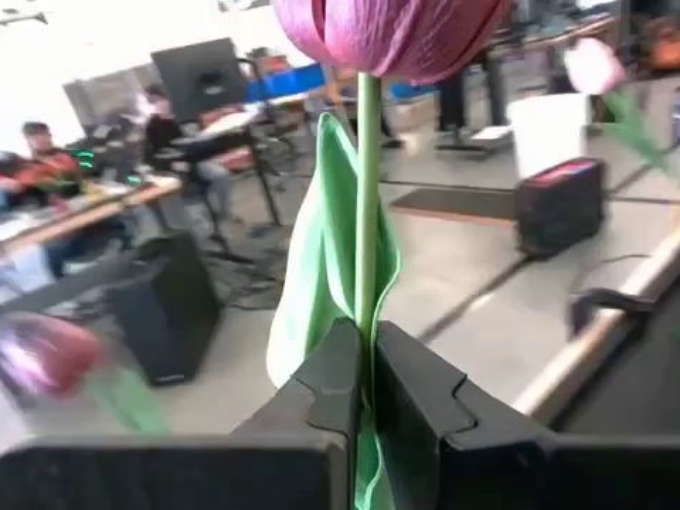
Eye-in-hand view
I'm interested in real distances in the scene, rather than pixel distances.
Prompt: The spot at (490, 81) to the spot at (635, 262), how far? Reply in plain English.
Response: Taking depth into account, the spot at (490, 81) and the spot at (635, 262) are 2.69 m apart.

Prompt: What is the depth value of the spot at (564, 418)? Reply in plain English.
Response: The spot at (564, 418) appears at a camera distance of 0.45 m.

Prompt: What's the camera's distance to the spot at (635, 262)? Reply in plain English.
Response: The spot at (635, 262) has a depth from the camera of 2.11 m.

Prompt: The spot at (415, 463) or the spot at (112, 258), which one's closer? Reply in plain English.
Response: In this photo, of the spot at (112, 258) and the spot at (415, 463), the one closer to the camera is the spot at (415, 463).

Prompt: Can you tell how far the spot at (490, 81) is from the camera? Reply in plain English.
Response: The range from the camera to the spot at (490, 81) is 4.25 m.

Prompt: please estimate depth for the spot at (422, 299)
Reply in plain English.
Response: The spot at (422, 299) is at a depth of 2.29 m.

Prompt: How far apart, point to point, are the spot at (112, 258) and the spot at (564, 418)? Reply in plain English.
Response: The real-world distance between the spot at (112, 258) and the spot at (564, 418) is approximately 2.28 m.

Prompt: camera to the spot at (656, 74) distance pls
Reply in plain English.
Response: The spot at (656, 74) sits 4.63 m from the camera.

